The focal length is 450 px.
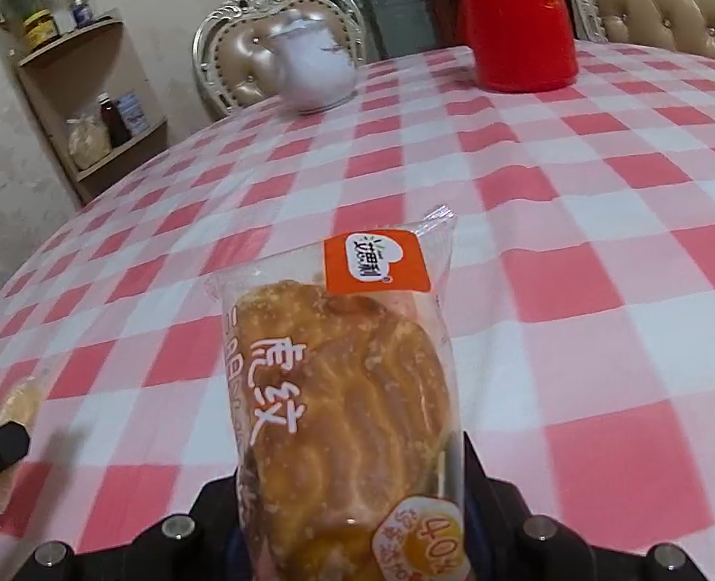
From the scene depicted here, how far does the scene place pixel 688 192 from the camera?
0.239 metres

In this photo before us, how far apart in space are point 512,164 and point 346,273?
0.270m

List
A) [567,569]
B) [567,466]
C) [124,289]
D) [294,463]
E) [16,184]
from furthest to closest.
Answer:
[16,184] → [124,289] → [567,466] → [294,463] → [567,569]

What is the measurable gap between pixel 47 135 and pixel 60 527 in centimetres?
102.8

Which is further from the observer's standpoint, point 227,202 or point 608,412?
point 227,202

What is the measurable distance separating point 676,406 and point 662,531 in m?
0.053

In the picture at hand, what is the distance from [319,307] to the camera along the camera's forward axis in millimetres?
102

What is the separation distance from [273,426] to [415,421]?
29 mm

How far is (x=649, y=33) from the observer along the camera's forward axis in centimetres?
77.4

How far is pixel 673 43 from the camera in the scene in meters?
0.734

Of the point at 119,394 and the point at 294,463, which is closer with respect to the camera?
the point at 294,463

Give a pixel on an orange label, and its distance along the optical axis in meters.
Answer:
(412,262), 0.110 meters

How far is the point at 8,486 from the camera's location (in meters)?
0.149

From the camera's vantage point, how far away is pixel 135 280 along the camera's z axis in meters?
0.372

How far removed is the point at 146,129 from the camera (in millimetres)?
1109

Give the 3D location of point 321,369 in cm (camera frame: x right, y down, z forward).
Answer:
(-0.8, 1.7, 9.3)

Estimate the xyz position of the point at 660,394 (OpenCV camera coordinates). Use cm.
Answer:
(12.0, 3.9, 14.4)

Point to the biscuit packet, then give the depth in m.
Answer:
[16, 411], 0.165 m

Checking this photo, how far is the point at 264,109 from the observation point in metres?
0.799
